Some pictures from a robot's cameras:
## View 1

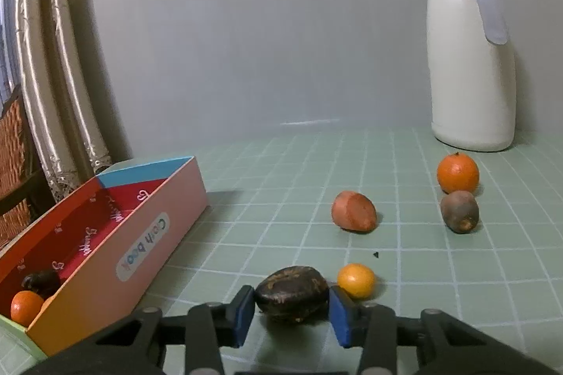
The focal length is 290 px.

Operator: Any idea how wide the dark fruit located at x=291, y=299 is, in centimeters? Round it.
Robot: Approximately 3 centimeters.
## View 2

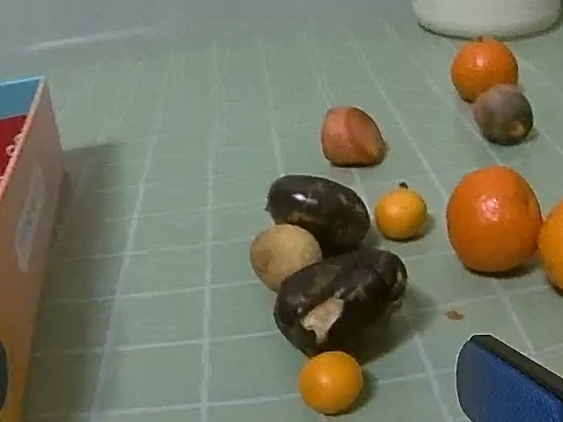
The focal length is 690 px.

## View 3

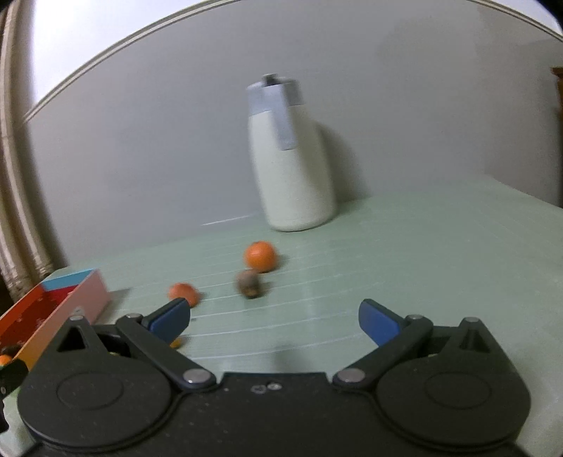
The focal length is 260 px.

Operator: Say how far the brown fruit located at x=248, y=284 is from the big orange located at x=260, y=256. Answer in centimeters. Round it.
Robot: Around 6 centimeters, point to point.
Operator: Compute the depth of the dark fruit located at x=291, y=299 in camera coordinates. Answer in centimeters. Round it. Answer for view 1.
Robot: 13 centimeters, roughly.
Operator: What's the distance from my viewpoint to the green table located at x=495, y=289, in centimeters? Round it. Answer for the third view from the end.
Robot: Maybe 14 centimeters.
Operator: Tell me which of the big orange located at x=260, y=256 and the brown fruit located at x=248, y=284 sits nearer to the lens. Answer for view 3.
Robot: The nearer one is the brown fruit.
